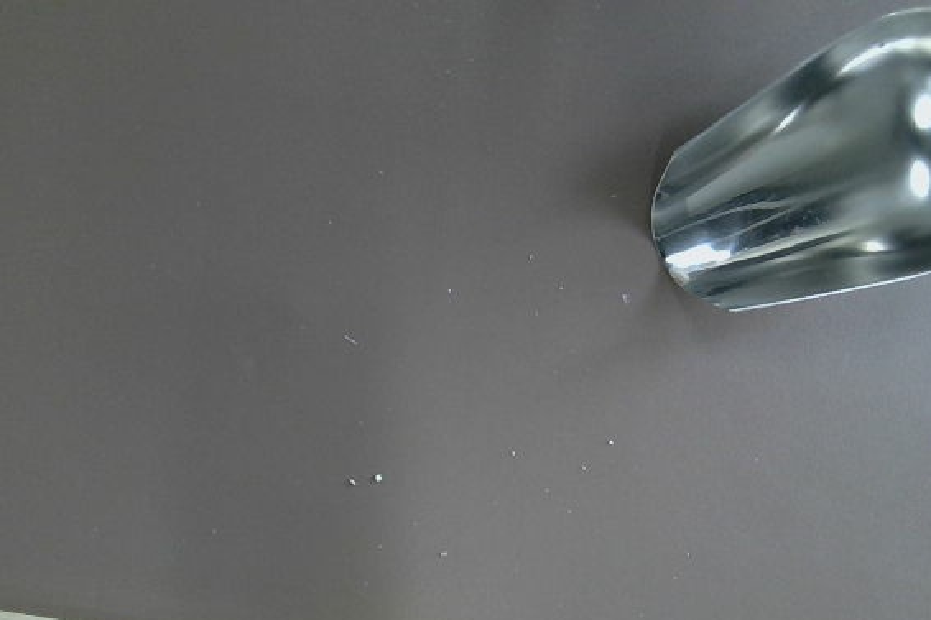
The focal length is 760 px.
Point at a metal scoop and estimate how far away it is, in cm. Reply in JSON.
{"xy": [874, 168], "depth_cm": 29.9}
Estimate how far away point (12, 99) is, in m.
0.311
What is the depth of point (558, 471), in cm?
33.4
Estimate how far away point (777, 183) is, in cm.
30.4
